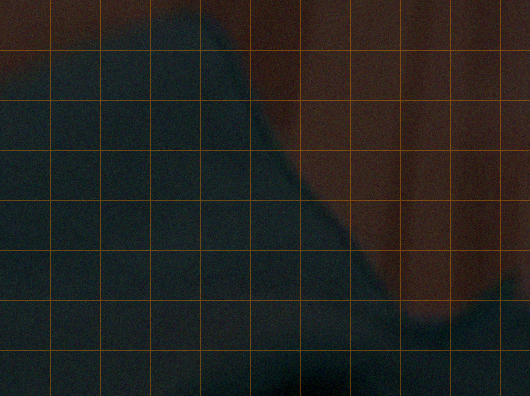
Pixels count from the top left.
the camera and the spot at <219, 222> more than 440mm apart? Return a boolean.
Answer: False
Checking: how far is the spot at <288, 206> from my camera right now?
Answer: 229mm
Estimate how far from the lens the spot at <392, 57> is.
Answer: 289mm
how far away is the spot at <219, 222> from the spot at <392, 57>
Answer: 104mm
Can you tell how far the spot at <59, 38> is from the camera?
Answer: 227mm
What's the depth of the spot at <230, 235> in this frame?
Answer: 216mm
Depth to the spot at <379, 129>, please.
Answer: 271mm
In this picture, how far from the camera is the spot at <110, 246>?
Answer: 199mm
